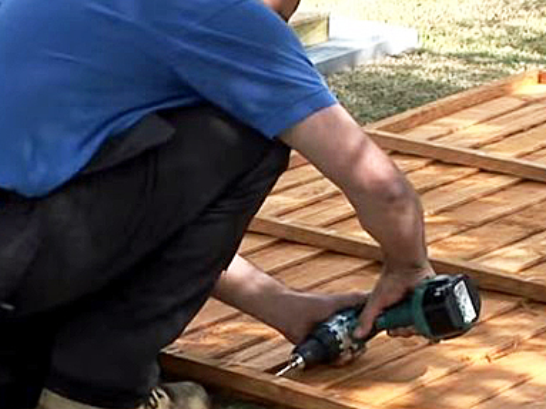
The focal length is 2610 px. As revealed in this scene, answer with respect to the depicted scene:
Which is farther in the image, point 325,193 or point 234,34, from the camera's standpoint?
point 325,193

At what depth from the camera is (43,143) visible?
4.93m

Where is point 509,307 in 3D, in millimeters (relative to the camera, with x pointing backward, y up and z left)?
(-6108, -240, -554)

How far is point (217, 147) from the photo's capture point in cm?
505

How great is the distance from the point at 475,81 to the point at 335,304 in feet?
11.8

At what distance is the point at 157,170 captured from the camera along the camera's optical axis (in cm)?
502

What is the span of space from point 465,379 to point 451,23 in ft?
15.7

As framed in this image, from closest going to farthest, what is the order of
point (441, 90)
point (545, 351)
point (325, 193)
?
point (545, 351) < point (325, 193) < point (441, 90)

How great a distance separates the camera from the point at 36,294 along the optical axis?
16.6ft

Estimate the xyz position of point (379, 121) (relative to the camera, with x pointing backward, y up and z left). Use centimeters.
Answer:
(-819, 26, -34)

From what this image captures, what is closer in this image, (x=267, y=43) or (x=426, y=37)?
(x=267, y=43)

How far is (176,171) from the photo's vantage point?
503 centimetres

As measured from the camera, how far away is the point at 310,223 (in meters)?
7.03

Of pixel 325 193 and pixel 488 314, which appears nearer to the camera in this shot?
pixel 488 314

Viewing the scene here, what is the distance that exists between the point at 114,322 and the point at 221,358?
2.08 feet

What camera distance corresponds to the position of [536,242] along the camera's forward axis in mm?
6715

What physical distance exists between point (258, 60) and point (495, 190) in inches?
102

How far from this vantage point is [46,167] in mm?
4926

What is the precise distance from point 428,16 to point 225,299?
4846 mm

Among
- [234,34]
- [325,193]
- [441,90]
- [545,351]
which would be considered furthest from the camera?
[441,90]

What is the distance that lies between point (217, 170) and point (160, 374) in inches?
29.0

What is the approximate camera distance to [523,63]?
9382 mm

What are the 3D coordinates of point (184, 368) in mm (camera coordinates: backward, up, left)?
(-5648, -355, 191)
